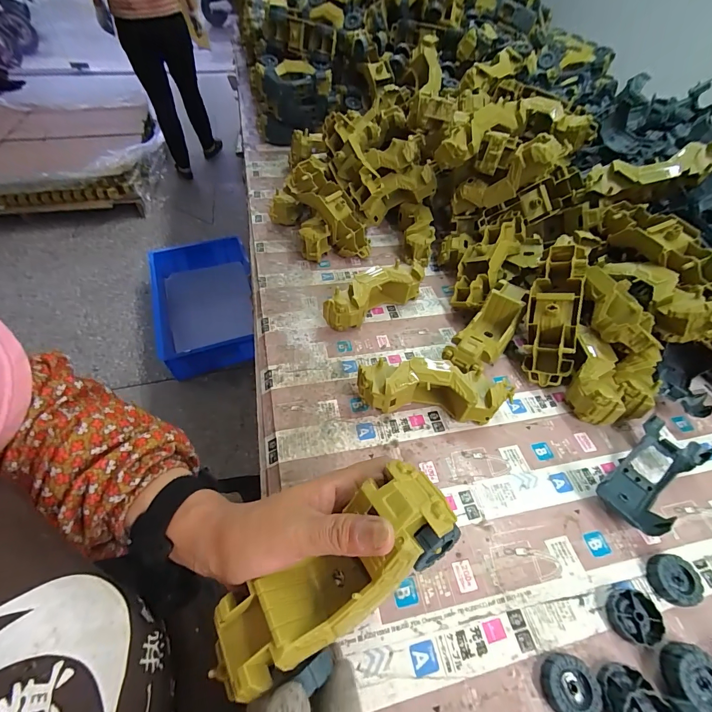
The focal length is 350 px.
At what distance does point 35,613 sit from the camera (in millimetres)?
182

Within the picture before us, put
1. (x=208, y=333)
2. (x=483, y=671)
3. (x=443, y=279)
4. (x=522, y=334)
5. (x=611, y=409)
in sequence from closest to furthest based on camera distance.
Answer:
1. (x=483, y=671)
2. (x=611, y=409)
3. (x=522, y=334)
4. (x=443, y=279)
5. (x=208, y=333)

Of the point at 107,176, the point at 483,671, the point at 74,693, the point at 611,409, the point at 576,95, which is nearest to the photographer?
the point at 74,693

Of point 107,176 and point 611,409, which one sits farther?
point 107,176

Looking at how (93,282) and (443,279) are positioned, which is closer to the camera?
(443,279)

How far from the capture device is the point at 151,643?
0.242 meters

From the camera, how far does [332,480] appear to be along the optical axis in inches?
9.95

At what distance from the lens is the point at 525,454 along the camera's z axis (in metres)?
0.389

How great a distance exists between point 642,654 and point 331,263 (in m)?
0.585

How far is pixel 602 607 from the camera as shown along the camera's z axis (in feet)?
0.988

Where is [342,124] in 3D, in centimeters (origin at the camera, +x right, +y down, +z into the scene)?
(-2.3, -41.0, 61.7)

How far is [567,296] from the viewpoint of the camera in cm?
42.2

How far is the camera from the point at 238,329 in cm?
158.1

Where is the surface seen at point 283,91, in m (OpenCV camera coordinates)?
(-0.170, -0.621, 0.820)

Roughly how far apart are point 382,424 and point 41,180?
2.458m

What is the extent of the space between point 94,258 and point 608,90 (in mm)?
2143

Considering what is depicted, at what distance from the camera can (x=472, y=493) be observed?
35.9 centimetres

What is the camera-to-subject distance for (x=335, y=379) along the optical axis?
0.445 meters

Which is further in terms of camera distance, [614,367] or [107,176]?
[107,176]

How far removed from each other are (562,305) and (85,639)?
20.44 inches

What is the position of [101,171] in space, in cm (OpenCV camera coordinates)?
(-137.5, -99.9, 188.6)

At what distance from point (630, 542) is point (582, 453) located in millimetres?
92

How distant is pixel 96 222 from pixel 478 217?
224.3 centimetres
